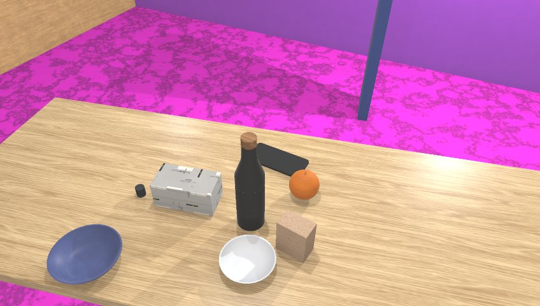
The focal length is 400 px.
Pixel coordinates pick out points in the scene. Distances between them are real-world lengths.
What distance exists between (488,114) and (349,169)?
2.04 meters

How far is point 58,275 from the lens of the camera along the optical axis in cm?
73.6

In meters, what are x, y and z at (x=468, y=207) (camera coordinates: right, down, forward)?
(0.451, 0.124, 0.903)

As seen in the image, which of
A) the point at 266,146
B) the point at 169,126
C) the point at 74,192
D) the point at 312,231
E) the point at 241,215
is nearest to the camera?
the point at 312,231

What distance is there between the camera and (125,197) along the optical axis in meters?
0.91

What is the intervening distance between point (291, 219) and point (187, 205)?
24.4cm

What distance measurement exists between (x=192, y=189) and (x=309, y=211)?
262mm

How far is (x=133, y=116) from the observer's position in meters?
1.15

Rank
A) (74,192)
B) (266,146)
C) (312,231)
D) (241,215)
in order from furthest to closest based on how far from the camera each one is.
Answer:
1. (266,146)
2. (74,192)
3. (241,215)
4. (312,231)

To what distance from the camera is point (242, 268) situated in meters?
0.77

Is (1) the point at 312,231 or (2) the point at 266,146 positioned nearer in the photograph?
(1) the point at 312,231

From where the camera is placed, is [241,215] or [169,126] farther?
[169,126]

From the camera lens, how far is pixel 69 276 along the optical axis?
0.74 meters

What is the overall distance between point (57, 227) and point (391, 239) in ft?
2.32

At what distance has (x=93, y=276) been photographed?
2.462 feet

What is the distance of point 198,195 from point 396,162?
0.51 meters

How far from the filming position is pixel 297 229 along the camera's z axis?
0.75 metres

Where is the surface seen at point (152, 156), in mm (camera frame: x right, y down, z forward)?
(-301, 9, 1020)

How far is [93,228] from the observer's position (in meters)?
0.81

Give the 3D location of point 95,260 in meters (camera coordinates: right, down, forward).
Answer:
(-0.342, 0.210, 0.780)

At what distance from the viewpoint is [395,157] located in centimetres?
102.9

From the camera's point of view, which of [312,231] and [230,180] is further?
[230,180]

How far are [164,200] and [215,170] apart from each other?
0.16m
